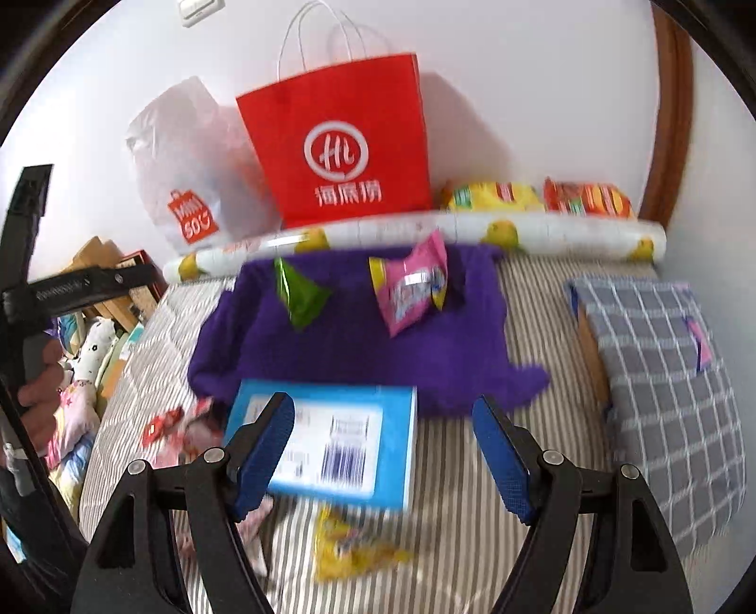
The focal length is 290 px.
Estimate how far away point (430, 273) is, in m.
0.28
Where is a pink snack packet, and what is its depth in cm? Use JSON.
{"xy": [412, 288], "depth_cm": 29.2}
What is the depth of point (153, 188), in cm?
32.4
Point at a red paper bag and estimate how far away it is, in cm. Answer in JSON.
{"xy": [340, 142], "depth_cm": 30.9}
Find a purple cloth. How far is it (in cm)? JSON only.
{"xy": [359, 340], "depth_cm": 31.4}
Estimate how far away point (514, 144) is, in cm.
38.1
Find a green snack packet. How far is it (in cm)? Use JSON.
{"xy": [299, 295], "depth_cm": 32.5}
